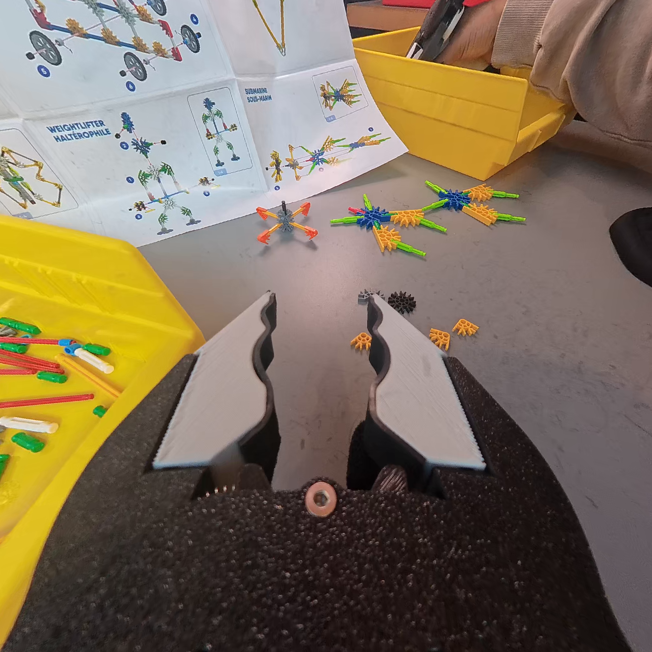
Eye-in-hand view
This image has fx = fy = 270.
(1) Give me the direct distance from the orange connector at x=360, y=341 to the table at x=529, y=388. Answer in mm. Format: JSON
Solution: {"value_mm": 118}
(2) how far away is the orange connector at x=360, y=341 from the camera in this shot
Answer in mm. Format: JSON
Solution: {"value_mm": 205}
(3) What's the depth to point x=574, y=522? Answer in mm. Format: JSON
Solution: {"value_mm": 53}
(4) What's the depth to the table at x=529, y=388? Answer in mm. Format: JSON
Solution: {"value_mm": 186}
